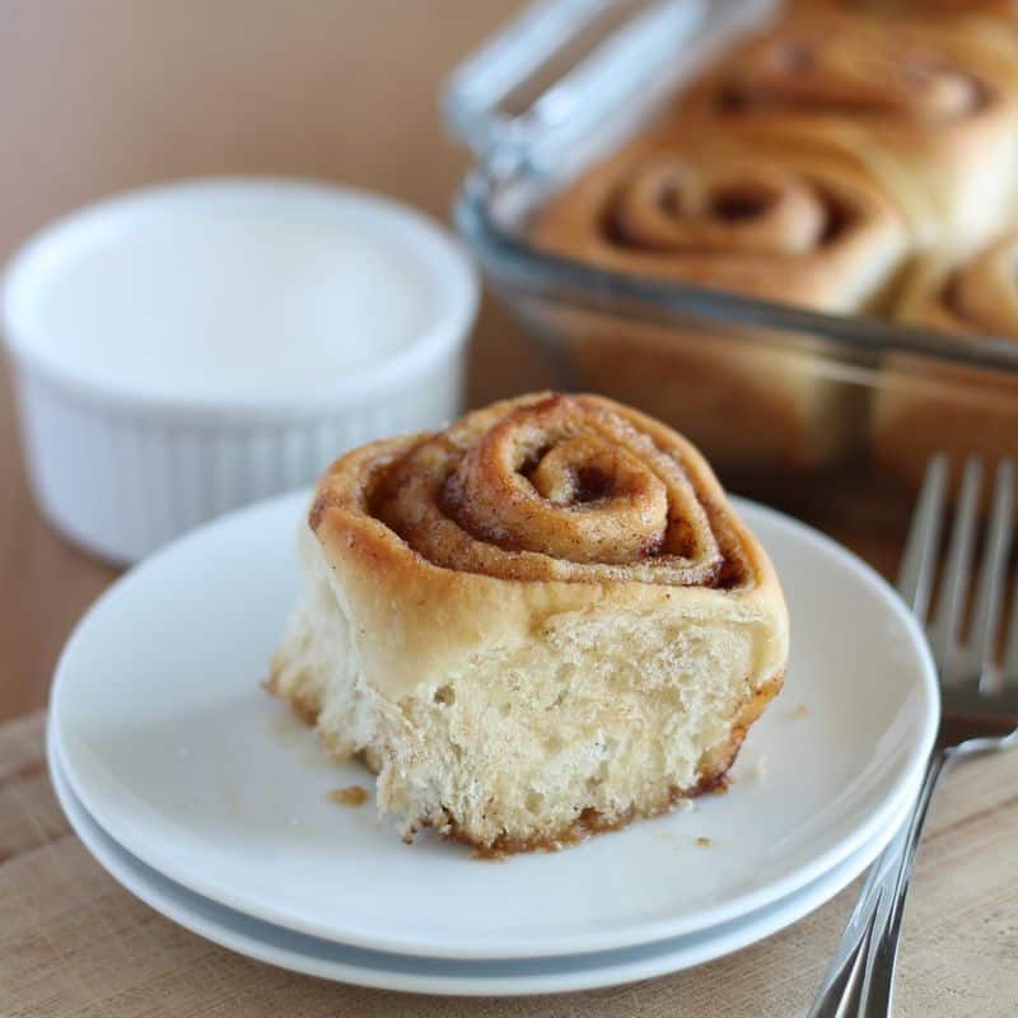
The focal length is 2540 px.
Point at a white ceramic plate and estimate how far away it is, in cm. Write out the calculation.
Pixel: (434, 900)
Edges: (59, 741), (911, 785)
Span in pixels = √((911 − 59)² + (785 − 741)²) = 853 px
True span ≈ 15.6 cm
Depth = focal length × true span ÷ span in pixels = 2540 × 15.6 ÷ 853 = 46.5 cm
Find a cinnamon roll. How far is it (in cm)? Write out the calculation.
Pixel: (533, 624)
Edges: (293, 620), (785, 624)
Span in pixels = √((785 − 293)² + (624 − 620)²) = 492 px
True span ≈ 8.9 cm
Depth = focal length × true span ÷ span in pixels = 2540 × 8.9 ÷ 492 = 45.9 cm
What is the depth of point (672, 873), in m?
0.45
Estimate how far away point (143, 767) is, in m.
0.46
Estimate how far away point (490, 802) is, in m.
0.46
